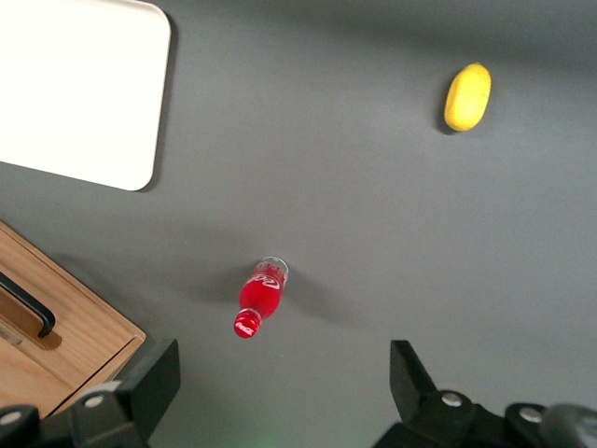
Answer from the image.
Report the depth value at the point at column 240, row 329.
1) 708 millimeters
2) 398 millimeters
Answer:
2) 398 millimeters
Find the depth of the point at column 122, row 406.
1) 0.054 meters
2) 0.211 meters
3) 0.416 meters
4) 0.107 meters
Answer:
4) 0.107 meters
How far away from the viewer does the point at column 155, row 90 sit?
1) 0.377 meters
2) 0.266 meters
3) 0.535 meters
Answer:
3) 0.535 meters
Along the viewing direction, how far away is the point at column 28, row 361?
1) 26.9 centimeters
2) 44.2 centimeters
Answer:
2) 44.2 centimeters
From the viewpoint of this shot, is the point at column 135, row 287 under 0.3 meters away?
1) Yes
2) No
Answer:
2) No
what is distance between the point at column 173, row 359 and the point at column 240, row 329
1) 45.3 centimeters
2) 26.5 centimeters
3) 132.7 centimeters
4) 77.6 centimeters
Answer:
2) 26.5 centimeters
